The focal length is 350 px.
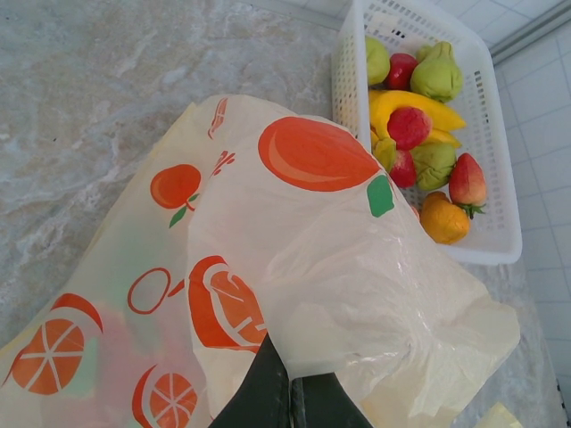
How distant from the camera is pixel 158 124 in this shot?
360 millimetres

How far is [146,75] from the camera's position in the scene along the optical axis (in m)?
0.37

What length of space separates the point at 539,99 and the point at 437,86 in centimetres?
36.6

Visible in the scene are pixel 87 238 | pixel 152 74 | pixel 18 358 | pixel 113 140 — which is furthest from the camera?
pixel 152 74

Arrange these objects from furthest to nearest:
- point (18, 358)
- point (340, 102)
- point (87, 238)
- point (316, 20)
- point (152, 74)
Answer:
point (316, 20)
point (340, 102)
point (152, 74)
point (87, 238)
point (18, 358)

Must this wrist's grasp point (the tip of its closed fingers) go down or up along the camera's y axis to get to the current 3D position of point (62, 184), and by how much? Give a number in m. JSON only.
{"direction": "up", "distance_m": 0.061}

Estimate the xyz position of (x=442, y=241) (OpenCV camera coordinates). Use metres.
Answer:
(0.212, 0.034, 0.466)

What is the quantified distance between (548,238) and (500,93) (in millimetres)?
317

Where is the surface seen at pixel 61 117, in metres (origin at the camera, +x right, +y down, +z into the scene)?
(-0.205, -0.090, 0.317)

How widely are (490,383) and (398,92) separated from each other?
44.3 centimetres

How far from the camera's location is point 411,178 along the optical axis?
0.47 m

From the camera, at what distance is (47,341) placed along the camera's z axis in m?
0.23

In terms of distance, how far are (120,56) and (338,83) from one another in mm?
256

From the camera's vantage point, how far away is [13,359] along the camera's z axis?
0.23m

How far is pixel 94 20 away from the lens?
1.158 ft

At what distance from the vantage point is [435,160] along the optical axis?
47.2 cm

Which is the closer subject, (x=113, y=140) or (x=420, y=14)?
(x=113, y=140)

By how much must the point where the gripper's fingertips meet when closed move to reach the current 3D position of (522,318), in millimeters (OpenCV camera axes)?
(406, 143, 496)

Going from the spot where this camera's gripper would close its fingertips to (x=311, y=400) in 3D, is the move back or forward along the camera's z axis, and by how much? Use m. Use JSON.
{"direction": "back", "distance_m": 0.039}

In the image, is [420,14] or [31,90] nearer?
[31,90]

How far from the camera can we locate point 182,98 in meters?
0.38

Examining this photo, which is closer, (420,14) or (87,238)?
(87,238)

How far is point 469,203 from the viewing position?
458 mm

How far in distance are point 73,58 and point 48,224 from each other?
16.5cm

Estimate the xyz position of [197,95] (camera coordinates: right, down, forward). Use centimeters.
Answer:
(-9.7, -13.4, 38.9)

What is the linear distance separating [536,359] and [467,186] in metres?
0.36

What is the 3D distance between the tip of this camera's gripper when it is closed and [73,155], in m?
0.30
